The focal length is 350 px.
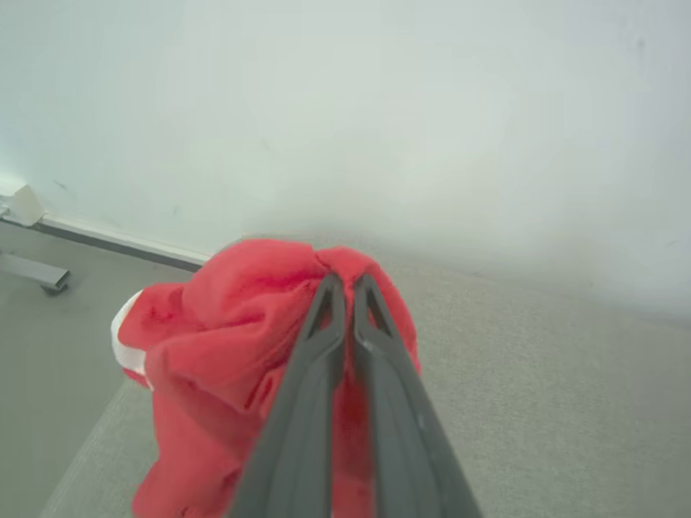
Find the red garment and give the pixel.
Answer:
(219, 338)

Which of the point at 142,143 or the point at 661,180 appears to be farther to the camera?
the point at 142,143

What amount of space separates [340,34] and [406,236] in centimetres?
28.0

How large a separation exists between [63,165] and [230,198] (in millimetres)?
285

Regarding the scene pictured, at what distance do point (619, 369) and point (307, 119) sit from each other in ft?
1.505

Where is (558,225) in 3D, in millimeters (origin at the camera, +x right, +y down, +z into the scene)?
(297, -47, 488)

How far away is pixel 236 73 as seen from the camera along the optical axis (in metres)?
0.416

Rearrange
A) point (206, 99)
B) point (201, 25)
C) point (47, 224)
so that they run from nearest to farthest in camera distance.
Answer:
point (201, 25), point (206, 99), point (47, 224)

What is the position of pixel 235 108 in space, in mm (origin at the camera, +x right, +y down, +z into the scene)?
(-141, -193, 443)

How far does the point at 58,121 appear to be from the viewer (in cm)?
49.0

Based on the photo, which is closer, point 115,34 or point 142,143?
point 115,34

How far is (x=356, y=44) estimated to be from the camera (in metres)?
0.379

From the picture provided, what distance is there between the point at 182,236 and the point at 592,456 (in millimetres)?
632

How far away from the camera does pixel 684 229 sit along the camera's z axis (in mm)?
464

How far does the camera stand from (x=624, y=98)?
37.5cm

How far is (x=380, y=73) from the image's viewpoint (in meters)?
0.395

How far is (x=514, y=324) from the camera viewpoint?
39.3cm

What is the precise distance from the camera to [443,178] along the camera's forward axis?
46.7 cm
